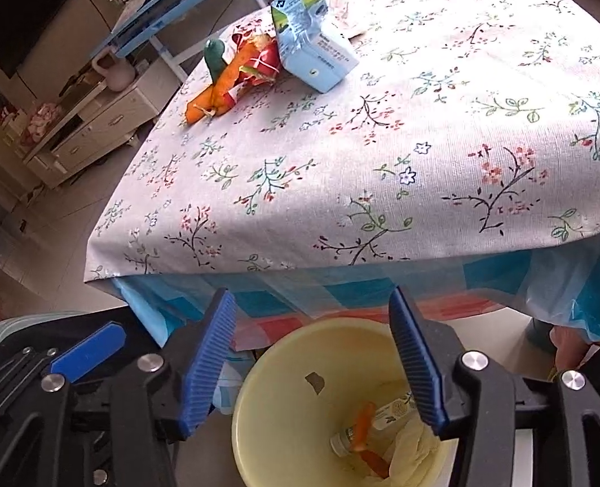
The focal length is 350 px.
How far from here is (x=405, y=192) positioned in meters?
0.17

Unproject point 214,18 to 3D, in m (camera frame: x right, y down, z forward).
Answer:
(-0.433, -1.085, 1.403)

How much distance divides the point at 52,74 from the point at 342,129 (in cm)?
265.0

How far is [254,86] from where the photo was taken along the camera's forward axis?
0.33 meters

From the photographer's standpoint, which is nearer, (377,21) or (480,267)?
(480,267)

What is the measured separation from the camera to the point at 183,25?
144.3 centimetres

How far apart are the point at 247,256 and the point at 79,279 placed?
1.43 meters

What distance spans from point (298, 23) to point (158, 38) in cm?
170.3

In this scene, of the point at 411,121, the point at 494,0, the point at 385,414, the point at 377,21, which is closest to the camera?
the point at 411,121

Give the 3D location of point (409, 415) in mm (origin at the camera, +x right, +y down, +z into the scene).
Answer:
(146, 239, 417)

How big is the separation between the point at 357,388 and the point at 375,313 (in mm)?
204

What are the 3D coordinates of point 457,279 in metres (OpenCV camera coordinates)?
(0.120, 0.030, 0.246)

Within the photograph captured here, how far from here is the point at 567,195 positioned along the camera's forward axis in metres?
0.14

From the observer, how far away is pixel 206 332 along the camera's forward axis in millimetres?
96

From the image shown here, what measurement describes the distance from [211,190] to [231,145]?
2.13 inches

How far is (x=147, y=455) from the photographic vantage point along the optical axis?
5.3cm

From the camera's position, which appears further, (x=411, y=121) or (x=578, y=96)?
(x=411, y=121)

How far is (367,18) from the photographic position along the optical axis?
311 mm

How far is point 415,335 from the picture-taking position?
9.0 centimetres

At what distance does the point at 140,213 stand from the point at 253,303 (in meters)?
0.14

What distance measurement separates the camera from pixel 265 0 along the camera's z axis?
3.966 ft

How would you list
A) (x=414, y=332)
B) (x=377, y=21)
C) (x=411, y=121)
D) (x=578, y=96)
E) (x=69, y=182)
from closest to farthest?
(x=414, y=332) → (x=578, y=96) → (x=411, y=121) → (x=377, y=21) → (x=69, y=182)

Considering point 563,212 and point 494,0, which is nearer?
point 563,212
